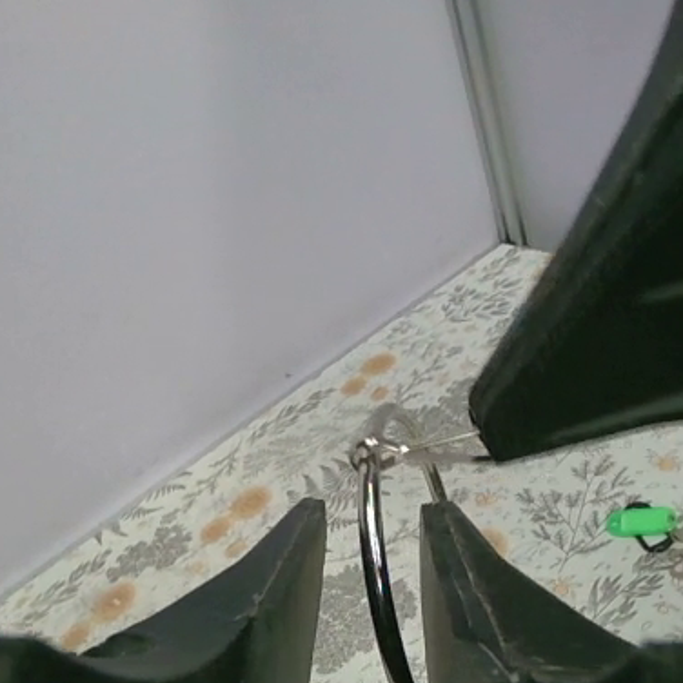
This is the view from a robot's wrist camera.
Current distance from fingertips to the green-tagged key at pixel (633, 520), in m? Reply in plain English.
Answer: Straight-line range from the fingertips to the green-tagged key at pixel (633, 520): 0.399 m.
